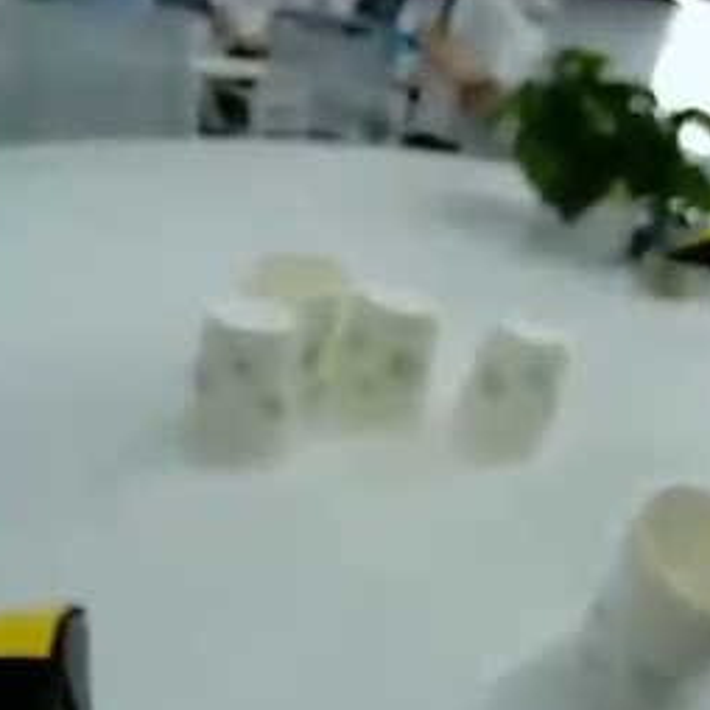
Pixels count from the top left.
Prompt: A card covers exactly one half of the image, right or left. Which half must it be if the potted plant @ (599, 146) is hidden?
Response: right

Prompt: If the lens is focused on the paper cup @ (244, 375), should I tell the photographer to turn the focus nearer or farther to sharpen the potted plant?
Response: farther

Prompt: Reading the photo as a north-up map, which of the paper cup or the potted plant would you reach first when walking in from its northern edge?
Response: the potted plant

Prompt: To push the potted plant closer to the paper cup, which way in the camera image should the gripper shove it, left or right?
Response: left

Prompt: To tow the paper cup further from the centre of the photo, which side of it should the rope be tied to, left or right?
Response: left

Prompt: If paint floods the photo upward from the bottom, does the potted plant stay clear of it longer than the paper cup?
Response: yes

